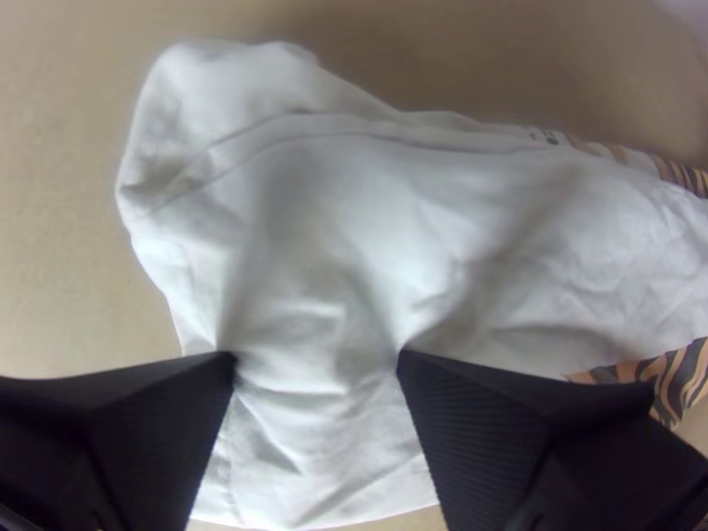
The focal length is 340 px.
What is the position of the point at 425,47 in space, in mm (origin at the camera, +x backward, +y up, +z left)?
(-129, 98, -35)

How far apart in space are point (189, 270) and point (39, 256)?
8.4 centimetres

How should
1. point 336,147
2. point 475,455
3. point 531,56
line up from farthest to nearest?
point 531,56, point 336,147, point 475,455

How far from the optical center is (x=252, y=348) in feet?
0.354

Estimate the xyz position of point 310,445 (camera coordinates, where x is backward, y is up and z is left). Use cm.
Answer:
(-10.7, -6.3, 1.4)

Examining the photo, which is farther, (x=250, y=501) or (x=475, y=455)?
(x=250, y=501)

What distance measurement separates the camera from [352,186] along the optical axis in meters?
0.114

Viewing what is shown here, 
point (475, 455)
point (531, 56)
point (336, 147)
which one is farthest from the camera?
point (531, 56)

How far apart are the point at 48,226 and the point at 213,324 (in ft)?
0.311

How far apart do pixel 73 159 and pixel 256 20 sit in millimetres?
103

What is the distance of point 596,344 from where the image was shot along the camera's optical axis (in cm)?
12.7

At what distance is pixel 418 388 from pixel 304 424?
0.135 ft

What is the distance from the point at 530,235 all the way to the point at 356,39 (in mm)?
109

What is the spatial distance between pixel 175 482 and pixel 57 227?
11.9 cm

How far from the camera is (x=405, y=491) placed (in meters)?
0.112

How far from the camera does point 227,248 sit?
0.108 meters

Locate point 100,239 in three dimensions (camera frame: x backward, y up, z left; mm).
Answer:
(-109, 11, 102)

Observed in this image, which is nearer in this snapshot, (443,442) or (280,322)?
(443,442)

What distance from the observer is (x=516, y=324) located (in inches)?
4.88

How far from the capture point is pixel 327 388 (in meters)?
0.108

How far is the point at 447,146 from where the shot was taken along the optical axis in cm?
11.6

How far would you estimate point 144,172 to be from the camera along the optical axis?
0.353ft
